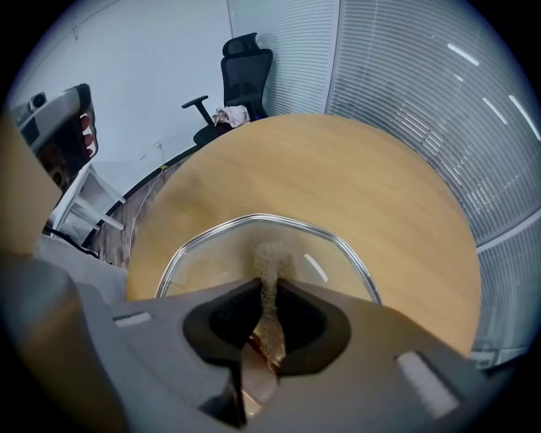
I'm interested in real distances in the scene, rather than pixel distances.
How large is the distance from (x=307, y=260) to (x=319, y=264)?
0.65 inches

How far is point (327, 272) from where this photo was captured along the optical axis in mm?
149

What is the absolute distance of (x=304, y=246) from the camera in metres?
0.167

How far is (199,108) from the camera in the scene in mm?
814

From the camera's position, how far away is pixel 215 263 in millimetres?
158

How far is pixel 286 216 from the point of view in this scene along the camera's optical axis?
0.624 feet

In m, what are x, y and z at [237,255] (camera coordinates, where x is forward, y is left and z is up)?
(0.163, 0.045, -0.054)

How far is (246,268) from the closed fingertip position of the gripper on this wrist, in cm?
5.7

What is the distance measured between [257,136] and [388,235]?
0.363 m

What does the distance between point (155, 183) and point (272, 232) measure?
1.928m

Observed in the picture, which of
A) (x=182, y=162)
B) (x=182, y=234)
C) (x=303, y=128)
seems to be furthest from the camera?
(x=182, y=162)

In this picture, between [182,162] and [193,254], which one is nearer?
[193,254]

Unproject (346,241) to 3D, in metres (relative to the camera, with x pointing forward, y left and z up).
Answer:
(0.168, -0.107, -0.037)

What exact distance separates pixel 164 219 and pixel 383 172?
0.478 m

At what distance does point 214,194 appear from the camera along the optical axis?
215 mm

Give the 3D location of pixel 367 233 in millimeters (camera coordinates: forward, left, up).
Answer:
(172, -149, -29)

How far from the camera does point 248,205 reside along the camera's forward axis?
20.0cm

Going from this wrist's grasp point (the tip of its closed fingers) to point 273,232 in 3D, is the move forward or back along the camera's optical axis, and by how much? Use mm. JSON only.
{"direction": "forward", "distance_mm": 71}

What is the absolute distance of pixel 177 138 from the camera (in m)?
1.252

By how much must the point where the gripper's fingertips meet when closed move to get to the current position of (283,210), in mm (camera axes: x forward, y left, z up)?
(89, -25, 61)

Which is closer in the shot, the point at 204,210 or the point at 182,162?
the point at 204,210

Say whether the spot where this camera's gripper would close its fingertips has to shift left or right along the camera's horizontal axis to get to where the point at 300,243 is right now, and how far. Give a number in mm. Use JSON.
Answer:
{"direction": "right", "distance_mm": 46}

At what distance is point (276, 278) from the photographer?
0.326 ft

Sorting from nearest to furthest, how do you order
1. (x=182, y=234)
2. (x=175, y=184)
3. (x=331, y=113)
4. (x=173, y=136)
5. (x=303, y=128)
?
1. (x=182, y=234)
2. (x=175, y=184)
3. (x=303, y=128)
4. (x=331, y=113)
5. (x=173, y=136)

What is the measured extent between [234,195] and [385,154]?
16.86 inches

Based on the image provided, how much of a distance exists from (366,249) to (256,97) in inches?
36.49
